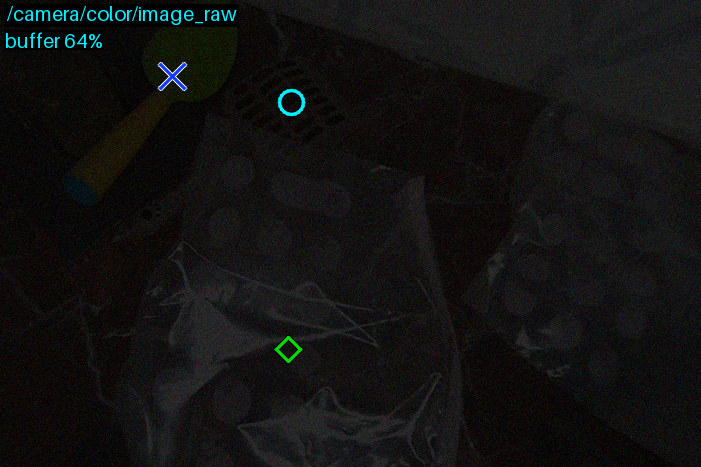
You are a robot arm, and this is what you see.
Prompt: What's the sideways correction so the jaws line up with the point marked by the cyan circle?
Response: 32 millimetres left

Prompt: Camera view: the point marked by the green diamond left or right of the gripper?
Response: left

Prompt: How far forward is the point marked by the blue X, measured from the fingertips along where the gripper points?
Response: 318 millimetres

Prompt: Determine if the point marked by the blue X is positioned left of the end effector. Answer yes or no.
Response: yes

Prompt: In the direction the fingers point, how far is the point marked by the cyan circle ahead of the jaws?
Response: 308 millimetres

